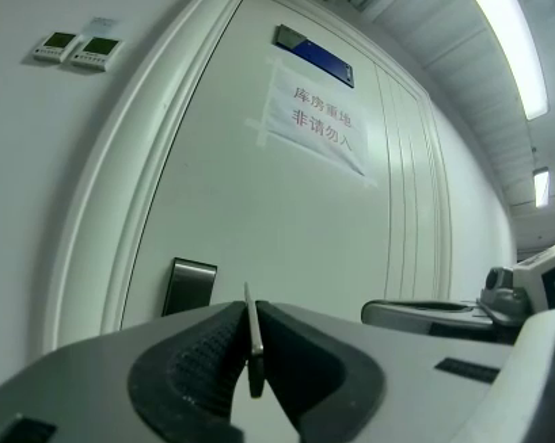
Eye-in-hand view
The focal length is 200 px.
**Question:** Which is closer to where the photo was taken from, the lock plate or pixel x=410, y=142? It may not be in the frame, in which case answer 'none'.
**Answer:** the lock plate

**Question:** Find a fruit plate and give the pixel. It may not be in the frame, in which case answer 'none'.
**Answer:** none

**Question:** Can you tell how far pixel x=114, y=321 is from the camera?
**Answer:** roughly 0.229 meters

